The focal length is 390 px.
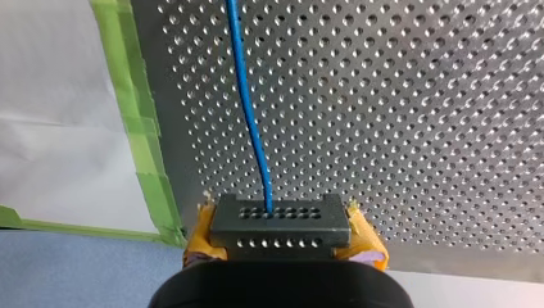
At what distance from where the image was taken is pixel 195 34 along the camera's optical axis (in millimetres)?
369

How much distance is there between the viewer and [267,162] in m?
0.460

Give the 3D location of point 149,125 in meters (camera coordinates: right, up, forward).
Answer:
(-0.145, 0.046, 0.451)

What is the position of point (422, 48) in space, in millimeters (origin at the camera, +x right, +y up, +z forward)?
(133, 104, 345)

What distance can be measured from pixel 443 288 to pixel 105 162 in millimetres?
510

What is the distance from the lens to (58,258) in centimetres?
67.0

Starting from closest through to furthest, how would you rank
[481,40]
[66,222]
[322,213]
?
[322,213], [481,40], [66,222]

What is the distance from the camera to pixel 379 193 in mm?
468

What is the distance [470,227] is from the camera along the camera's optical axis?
0.477 metres

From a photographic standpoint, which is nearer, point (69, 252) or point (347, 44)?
point (347, 44)

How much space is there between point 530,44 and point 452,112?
0.085 m

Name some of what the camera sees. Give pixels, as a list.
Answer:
- thin blue cable (248, 108)

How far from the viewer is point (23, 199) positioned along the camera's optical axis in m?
0.595

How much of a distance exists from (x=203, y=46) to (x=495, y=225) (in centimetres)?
40.0

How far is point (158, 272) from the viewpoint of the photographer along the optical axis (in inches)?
26.35

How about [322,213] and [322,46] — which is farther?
[322,46]

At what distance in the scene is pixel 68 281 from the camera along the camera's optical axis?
0.689 m

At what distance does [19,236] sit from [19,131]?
248mm
